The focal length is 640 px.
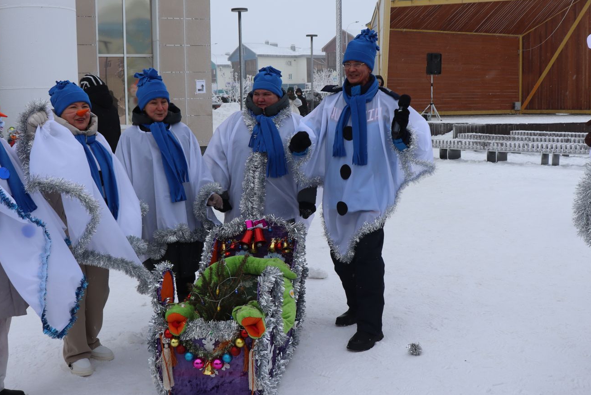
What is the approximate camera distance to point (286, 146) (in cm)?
395

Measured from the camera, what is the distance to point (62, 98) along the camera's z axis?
3.36 meters

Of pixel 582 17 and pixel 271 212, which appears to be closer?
pixel 271 212

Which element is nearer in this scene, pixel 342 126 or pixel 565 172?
pixel 342 126

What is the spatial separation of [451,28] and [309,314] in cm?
2158

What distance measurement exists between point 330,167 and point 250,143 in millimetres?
516

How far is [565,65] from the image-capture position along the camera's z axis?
23274mm

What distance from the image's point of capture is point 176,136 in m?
3.96

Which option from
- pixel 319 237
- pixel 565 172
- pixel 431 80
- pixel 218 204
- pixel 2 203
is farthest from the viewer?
pixel 431 80

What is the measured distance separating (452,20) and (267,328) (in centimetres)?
2210

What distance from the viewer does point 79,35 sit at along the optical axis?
35.3ft

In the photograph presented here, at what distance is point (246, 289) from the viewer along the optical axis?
10.4 ft

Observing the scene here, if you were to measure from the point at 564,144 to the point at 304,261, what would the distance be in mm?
9410

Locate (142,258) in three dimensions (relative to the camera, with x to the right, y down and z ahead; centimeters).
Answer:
(-84, 34, 359)

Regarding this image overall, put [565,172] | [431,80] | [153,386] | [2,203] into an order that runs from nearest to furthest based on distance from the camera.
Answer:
[2,203], [153,386], [565,172], [431,80]

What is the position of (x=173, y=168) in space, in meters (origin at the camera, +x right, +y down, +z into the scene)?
(-0.72, -0.17, 3.81)

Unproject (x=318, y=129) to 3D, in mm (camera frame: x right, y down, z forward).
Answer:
(145, -431, 4008)

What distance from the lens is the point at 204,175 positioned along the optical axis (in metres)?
3.98

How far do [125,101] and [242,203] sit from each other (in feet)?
26.0

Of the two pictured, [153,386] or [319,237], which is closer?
[153,386]

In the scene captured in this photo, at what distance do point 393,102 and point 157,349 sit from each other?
194 centimetres

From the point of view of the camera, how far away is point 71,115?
3361mm

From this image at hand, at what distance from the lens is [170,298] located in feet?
10.3
